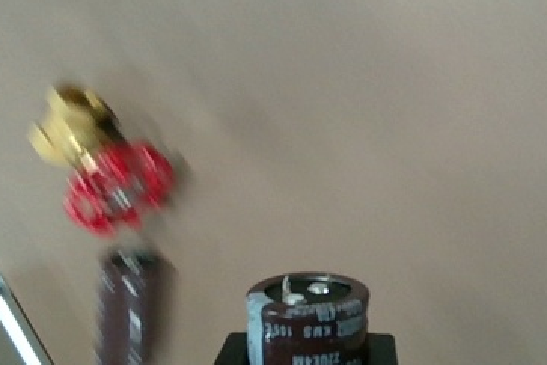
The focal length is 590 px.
> If the wrist camera were aimed at the dark cylindrical capacitor at x=305, y=317, which way should it pan to aim at the red valve, left or right?
A. left B. right
A. left
> When a scanner sweeps this picture from top to bottom, does it reach the small dark brown capacitor at x=131, y=273 earlier than the red valve?
A. yes B. no
B. no
> If the red valve is ranked as more distant from the camera than the dark cylindrical capacitor at x=305, y=317, is that ranking wrong or correct?
A. correct B. wrong
A. correct
> If the dark cylindrical capacitor at x=305, y=317 is towed to the left on screen, is it being pulled toward the red valve?
A. no B. yes
B. yes
> Which side of centre, left or right, is the only one the small dark brown capacitor at x=131, y=273 is present in?
A. left B. right
A. left
> If I push the small dark brown capacitor at x=131, y=273 from its left side, will it move away from the centre or toward the centre of the photo?
A. away from the centre B. toward the centre
B. toward the centre
